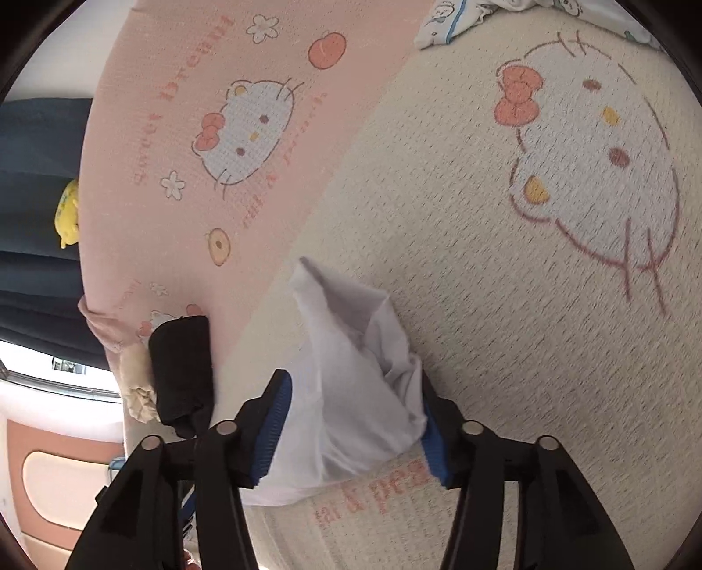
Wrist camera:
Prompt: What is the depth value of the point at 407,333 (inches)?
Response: 5.5 in

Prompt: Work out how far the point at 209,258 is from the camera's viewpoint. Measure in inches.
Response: 17.2 in

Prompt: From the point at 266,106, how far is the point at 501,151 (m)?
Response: 0.351 m

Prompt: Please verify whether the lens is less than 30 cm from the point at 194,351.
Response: No

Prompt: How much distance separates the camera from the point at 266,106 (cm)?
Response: 30.2 cm

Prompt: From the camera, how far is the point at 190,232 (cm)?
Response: 41.8 cm

